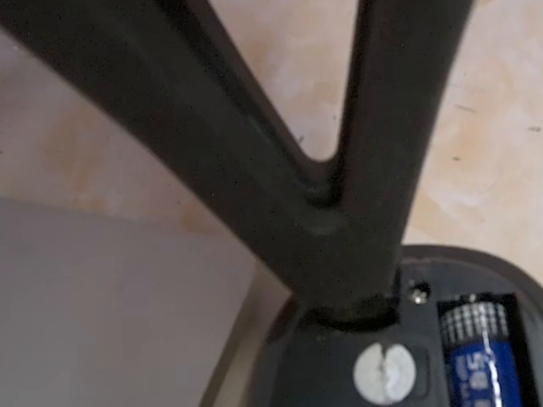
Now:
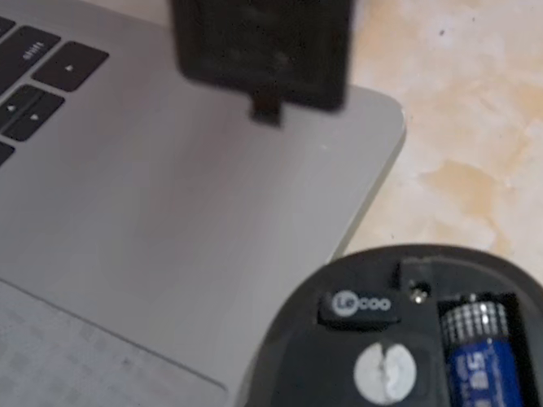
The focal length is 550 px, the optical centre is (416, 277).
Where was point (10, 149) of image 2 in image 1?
out of view
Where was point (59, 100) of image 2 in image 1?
out of view
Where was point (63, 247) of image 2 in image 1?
out of view
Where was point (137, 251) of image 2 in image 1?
out of view
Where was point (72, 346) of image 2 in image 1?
out of view
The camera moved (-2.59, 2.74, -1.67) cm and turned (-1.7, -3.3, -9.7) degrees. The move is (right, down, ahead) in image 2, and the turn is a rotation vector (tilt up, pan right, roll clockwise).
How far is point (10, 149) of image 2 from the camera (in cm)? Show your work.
In image 1: out of view, so can't triangulate
Depth by eye ~ 14.7 cm
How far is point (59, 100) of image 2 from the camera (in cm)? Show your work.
In image 1: out of view, so can't triangulate
Depth by eye ~ 15.5 cm
